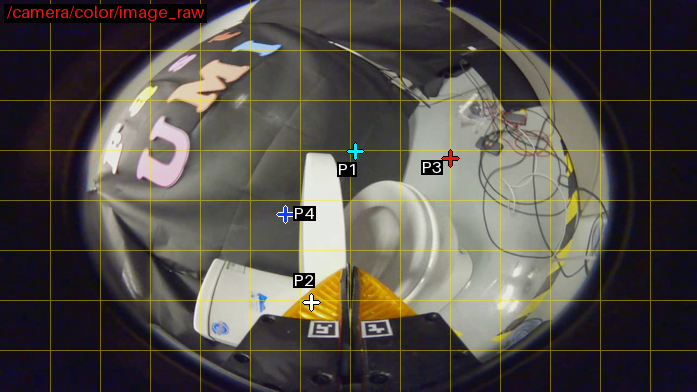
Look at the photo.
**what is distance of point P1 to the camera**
29.8 in

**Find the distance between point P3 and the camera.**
27.2 in

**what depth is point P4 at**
26.8 in

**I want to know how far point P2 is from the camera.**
3.5 in

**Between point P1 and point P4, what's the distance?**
16.9 in

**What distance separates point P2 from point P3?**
32.0 in

